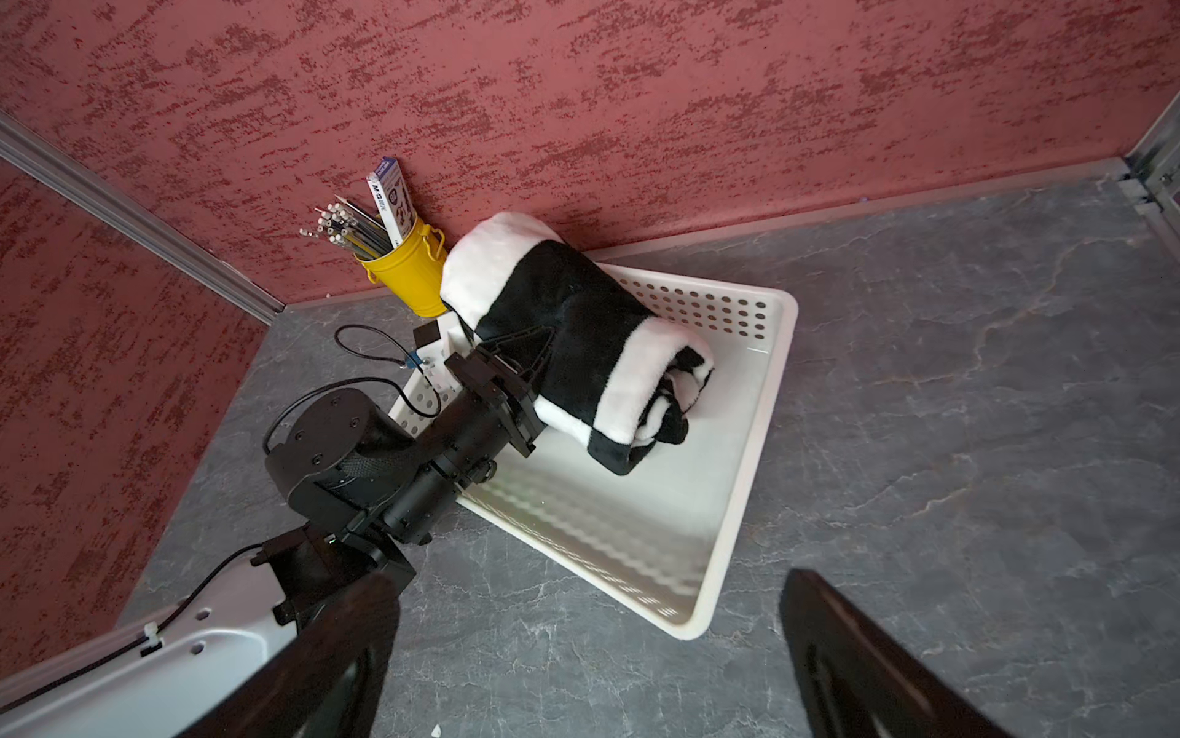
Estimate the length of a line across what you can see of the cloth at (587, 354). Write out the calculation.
Real size ≈ 26.5 cm
Endpoints: (449, 255), (687, 426)
Size in the image = √((687 − 449)² + (426 − 255)²) = 293 px
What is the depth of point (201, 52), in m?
0.418
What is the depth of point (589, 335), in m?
0.333
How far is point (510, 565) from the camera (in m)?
0.400
